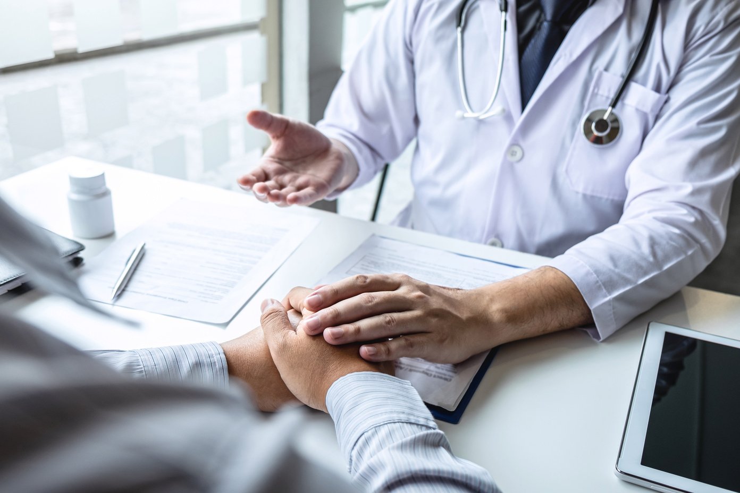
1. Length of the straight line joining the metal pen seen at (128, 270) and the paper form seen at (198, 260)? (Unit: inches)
3.4 inches.
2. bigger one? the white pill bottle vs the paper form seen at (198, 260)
The paper form.
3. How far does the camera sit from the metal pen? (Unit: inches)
40.3 inches.
